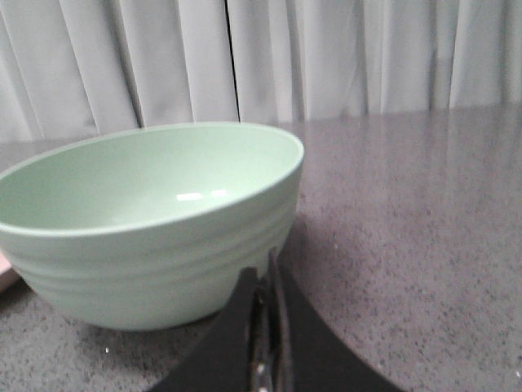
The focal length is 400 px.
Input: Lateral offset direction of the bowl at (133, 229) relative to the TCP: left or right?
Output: left
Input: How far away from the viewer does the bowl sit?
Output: about 17.2 centimetres
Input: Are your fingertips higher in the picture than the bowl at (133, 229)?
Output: no
